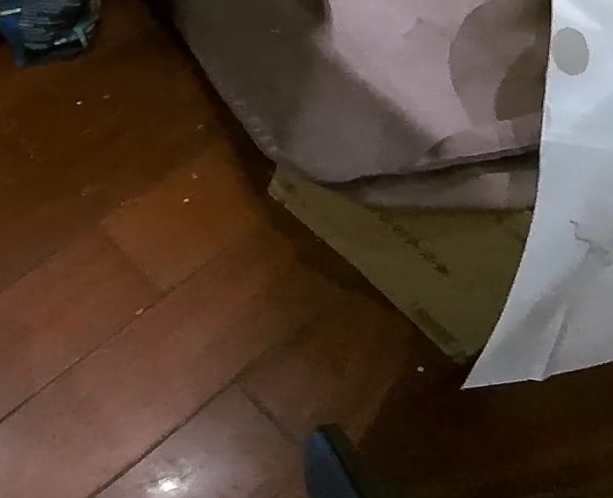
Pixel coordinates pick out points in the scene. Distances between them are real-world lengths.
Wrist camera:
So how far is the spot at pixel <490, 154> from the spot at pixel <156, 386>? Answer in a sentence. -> It comes to 14.0 inches.
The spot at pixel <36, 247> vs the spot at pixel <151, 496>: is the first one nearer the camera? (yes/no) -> no
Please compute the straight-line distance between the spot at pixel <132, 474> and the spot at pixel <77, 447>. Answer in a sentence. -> My estimate is 2.3 inches.
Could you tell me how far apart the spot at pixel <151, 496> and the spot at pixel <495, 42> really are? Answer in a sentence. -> It comes to 19.1 inches.
